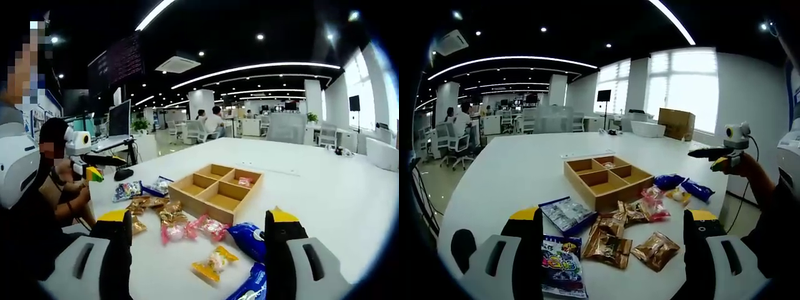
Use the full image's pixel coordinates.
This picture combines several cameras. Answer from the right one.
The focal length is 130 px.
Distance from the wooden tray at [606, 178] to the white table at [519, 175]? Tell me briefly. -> Just about 0.29 meters.
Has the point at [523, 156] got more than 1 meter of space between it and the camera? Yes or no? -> No
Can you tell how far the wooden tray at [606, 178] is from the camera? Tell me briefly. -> The depth is 0.39 meters.
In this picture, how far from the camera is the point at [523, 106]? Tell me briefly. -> Roughly 4.93 meters from the viewpoint.
